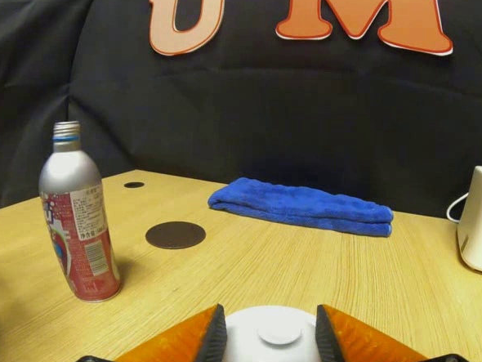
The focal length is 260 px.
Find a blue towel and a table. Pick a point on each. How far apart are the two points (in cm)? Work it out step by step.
Blue towel: at (302, 206), depth ~ 52.4 cm
Table: at (421, 281), depth ~ 30.8 cm
Offset in the image plane ~ 18.6 cm
Depth offset = 52.4 - 30.8 = 21.6 cm
Total distance = sqrt(offset in the image plane**2 + depth offset**2) = sqrt(18.6**2 + 21.6**2) = 28.5 cm
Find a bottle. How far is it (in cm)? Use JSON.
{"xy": [78, 216], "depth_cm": 19.1}
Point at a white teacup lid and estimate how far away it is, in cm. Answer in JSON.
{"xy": [274, 355], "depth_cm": 12.0}
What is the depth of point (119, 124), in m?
0.752
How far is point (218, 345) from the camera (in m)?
0.115
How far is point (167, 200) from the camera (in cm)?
58.1
